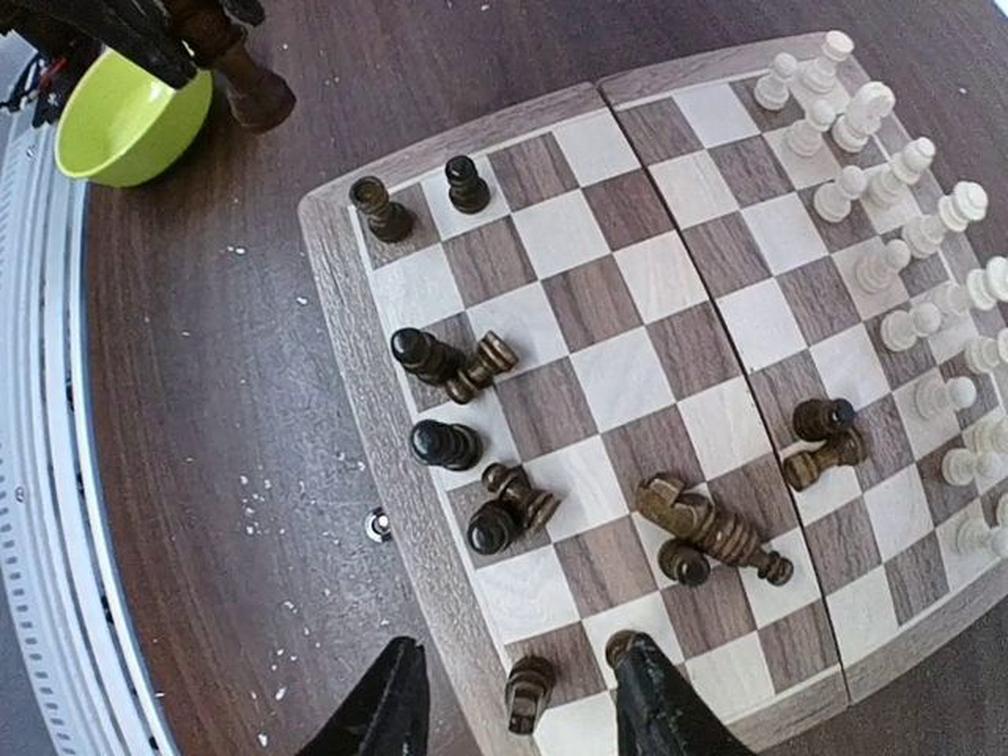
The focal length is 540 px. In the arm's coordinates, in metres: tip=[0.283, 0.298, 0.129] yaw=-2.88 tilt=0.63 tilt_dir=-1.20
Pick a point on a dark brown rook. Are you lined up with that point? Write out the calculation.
Dark brown rook: pixel (844, 449)
Where the gripper would land if lowered vertically: (540, 581)
Offset right in the picture ≈ 0.110 m
Offset up in the picture ≈ 0.041 m
Picture right, in the arm's axes = (cos(yaw), sin(yaw)) = (cos(-2.88), sin(-2.88)) = (-0.966, -0.259)
Picture up, in the arm's axes = (-sin(yaw), cos(yaw)) = (0.259, -0.966)
Move = offset right × picture right + offset up × picture up = 0.110 × (-0.966, -0.259) + 0.041 × (0.259, -0.966) = (-0.096, -0.068) m
Goal = tip + move = (0.283, 0.298) + (-0.096, -0.068) = (0.187, 0.230) m
Distance to move = √((-0.096)² + (-0.068)²) = 0.118 m
Lined up (within 0.02 m)? 0.118 ≥ 0.02, so no
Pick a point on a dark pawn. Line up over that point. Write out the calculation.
Dark pawn: pixel (466, 189)
Where the gripper would land if lowered vertically: (540, 581)
Offset right in the picture ≈ -0.023 m
Offset up in the picture ≈ 0.143 m
Picture right, in the arm's axes = (cos(yaw), sin(yaw)) = (cos(-2.88), sin(-2.88)) = (-0.966, -0.259)
Picture up, in the arm's axes = (-sin(yaw), cos(yaw)) = (0.259, -0.966)
Move = offset right × picture right + offset up × picture up = -0.023 × (-0.966, -0.259) + 0.143 × (0.259, -0.966) = (0.059, -0.132) m
Goal = tip + move = (0.283, 0.298) + (0.059, -0.132) = (0.342, 0.166) m
Distance to move = √(0.059² + (-0.132)²) = 0.145 m
Already lined up (within 0.02 m)? 0.145 ≥ 0.02, so no
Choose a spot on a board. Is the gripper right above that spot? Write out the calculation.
Board: pixel (618, 255)
Where the gripper would land if lowered vertically: (540, 581)
Offset right in the picture ≈ 0.033 m
Offset up in the picture ≈ 0.119 m
Picture right, in the arm's axes = (cos(yaw), sin(yaw)) = (cos(-2.88), sin(-2.88)) = (-0.966, -0.259)
Picture up, in the arm's axes = (-sin(yaw), cos(yaw)) = (0.259, -0.966)
Move = offset right × picture right + offset up × picture up = 0.033 × (-0.966, -0.259) + 0.119 × (0.259, -0.966) = (-0.001, -0.124) m
Goal = tip + move = (0.283, 0.298) + (-0.001, -0.124) = (0.282, 0.174) m
Distance to move = √((-0.001)² + (-0.124)²) = 0.124 m
Lined up (within 0.02 m)? 0.124 ≥ 0.02, so no
